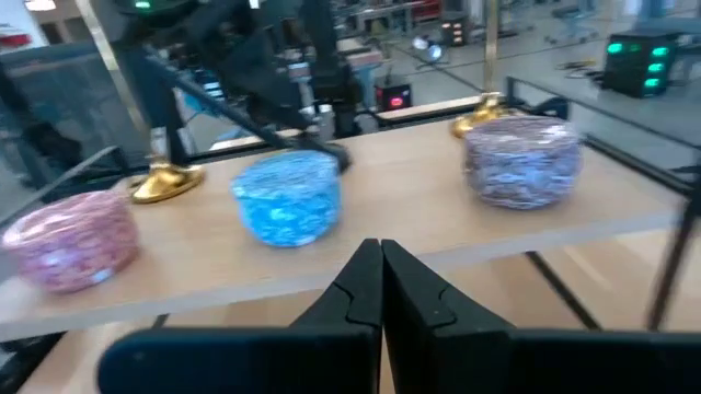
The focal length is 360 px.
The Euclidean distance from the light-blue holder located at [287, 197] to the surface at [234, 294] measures 0.06 m.
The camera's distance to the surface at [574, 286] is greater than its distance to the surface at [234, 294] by 0.14 m.
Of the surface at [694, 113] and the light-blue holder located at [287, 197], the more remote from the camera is the surface at [694, 113].
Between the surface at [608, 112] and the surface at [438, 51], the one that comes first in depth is the surface at [608, 112].
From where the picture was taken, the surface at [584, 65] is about 3.76 m away.
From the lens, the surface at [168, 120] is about 0.70 m away.
